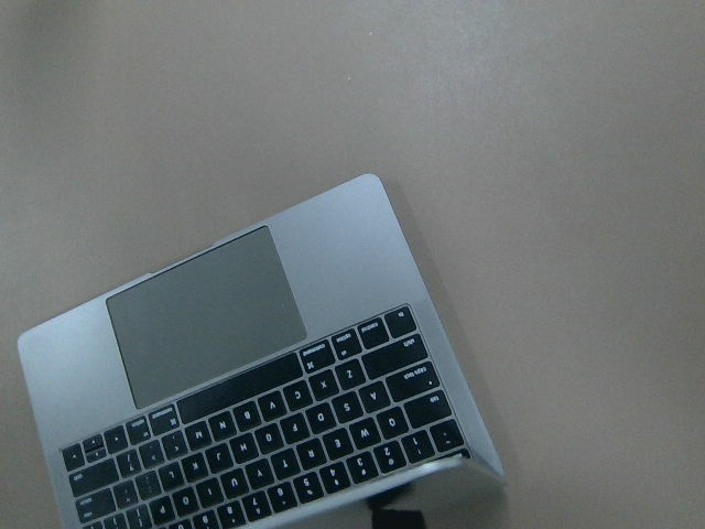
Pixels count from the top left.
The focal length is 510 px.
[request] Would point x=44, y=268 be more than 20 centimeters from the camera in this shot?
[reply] Yep
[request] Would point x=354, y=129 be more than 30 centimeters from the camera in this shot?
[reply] Yep
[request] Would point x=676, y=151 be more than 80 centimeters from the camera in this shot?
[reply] Nope
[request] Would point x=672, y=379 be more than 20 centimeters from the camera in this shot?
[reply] Yep
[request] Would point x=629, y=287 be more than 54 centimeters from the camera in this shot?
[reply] Nope
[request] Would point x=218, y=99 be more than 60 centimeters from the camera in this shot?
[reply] Nope
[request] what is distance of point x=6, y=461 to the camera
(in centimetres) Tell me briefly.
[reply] Maybe 38.8 centimeters.
